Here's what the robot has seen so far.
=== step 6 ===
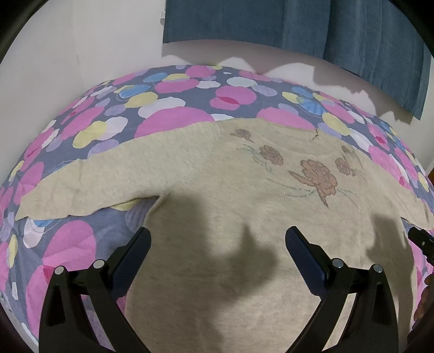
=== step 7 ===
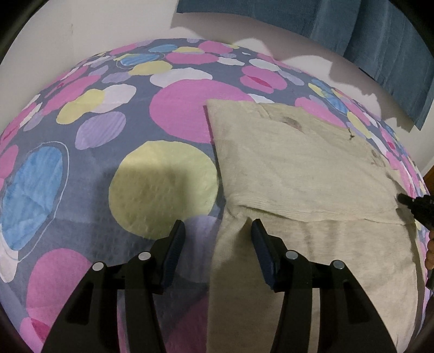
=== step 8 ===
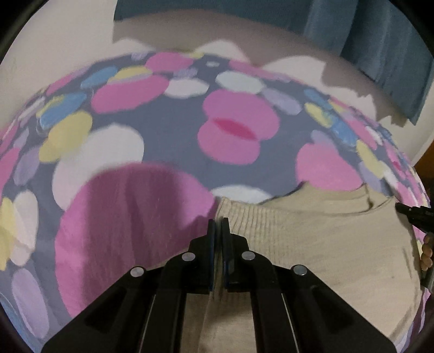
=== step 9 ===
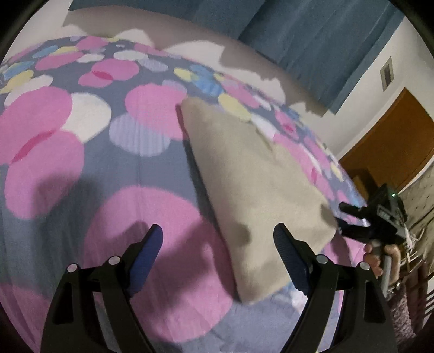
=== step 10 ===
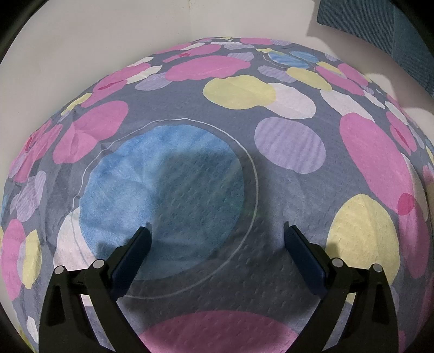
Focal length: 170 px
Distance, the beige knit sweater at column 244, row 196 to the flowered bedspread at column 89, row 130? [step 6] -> About 39.4 centimetres
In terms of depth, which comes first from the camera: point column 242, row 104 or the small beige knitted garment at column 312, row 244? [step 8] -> The small beige knitted garment at column 312, row 244
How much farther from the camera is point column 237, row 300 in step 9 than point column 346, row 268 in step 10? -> 6.3 centimetres
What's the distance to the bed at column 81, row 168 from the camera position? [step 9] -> About 11.9 centimetres
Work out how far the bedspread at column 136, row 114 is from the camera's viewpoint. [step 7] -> About 18.3 centimetres
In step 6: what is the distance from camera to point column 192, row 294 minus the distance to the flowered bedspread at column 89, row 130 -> About -18.5 centimetres
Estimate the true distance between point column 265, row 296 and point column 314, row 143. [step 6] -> About 30.2 centimetres
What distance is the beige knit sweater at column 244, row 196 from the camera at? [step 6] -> About 20.5 centimetres
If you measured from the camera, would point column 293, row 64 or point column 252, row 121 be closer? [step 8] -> Point column 252, row 121
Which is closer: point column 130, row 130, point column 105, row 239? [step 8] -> Point column 105, row 239
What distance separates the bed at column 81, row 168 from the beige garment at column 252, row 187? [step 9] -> About 17.2 centimetres
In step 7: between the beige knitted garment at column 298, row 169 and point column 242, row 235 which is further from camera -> The beige knitted garment at column 298, row 169
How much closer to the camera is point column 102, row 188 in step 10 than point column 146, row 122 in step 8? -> 6.4 centimetres
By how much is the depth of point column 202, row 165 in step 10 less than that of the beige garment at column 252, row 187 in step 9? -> 3.3 centimetres
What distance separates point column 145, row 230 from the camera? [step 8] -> About 11.5 centimetres
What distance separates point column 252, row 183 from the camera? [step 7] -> About 13.4 centimetres
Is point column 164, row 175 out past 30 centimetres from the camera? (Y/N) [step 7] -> N
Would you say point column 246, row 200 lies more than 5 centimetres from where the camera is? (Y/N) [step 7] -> Y
